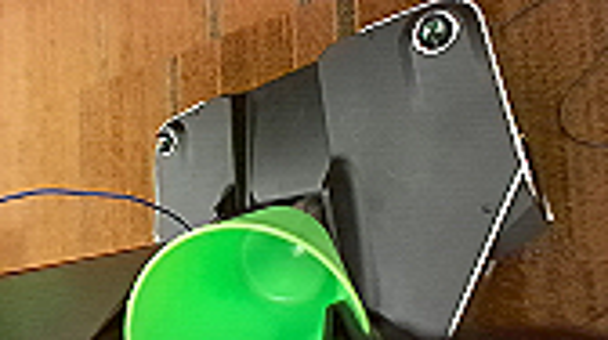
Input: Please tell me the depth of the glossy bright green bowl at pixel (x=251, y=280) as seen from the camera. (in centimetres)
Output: Roughly 17.3cm.
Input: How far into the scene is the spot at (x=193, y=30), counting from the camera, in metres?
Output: 1.053m or so.
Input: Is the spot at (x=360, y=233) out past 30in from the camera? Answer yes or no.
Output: no
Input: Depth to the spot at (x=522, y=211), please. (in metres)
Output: 0.368m or so.
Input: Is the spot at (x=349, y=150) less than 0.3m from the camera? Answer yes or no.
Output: no
